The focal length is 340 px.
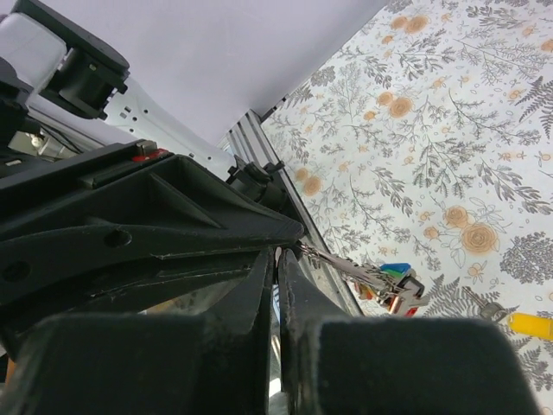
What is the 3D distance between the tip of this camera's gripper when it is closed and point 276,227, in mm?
13

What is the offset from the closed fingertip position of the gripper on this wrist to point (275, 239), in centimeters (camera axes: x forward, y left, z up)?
(0.2, 0.1, 0.6)

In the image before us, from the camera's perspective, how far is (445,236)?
450mm

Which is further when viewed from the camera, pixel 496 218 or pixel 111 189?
pixel 496 218

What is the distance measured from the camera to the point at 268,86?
0.82 meters

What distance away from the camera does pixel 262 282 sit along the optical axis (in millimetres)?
100

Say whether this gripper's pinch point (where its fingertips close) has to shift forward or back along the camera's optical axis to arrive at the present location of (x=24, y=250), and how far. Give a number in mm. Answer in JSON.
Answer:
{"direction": "back", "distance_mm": 37}

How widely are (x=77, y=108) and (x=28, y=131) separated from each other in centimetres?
24.5

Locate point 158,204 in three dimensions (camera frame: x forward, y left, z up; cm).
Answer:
(16.5, 5.9, 0.3)

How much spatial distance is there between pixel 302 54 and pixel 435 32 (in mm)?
301

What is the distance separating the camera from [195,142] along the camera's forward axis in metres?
0.50

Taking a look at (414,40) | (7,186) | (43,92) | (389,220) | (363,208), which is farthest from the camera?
(414,40)

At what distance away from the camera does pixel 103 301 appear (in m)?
0.14

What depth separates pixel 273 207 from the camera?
0.61 m

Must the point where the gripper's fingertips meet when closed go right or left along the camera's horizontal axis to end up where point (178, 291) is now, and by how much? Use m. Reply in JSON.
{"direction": "left", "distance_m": 0.045}

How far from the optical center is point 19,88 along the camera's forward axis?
21.7 centimetres

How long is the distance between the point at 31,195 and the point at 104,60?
35.1 centimetres

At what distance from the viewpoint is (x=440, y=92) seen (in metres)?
0.54

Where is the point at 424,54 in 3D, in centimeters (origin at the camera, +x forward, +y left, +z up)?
(58.3, -25.3, 27.4)

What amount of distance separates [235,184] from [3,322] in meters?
0.43

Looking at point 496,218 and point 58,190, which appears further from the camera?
point 496,218

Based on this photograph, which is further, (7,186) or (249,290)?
(7,186)

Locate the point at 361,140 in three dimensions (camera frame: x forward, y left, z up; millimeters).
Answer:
(597, -145, 125)

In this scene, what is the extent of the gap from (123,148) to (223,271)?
0.08m

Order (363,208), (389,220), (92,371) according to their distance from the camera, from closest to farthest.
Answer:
(92,371), (389,220), (363,208)

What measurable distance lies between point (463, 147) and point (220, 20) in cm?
52.5

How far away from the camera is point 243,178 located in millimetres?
537
